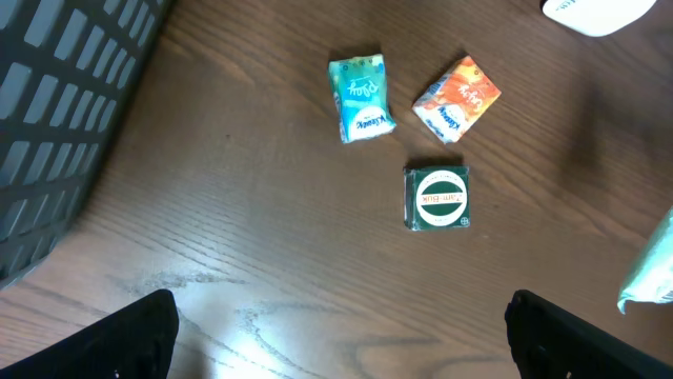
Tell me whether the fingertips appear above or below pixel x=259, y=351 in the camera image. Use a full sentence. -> In the camera image, the fingertips are above pixel x=259, y=351.
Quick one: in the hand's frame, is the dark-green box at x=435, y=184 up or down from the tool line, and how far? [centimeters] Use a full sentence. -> The up/down offset of the dark-green box at x=435, y=184 from the tool axis, in the tool frame, is 7.3 centimeters down.
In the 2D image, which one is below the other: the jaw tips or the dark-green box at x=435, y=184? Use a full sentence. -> In the 2D image, the jaw tips are below the dark-green box at x=435, y=184.
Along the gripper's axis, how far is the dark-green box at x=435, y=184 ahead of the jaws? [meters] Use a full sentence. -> To be level with the dark-green box at x=435, y=184, the gripper must still advance 0.237 meters.
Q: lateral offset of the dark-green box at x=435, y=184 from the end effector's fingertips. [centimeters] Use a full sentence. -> The lateral offset of the dark-green box at x=435, y=184 from the gripper fingertips is 9.6 centimeters to the right.
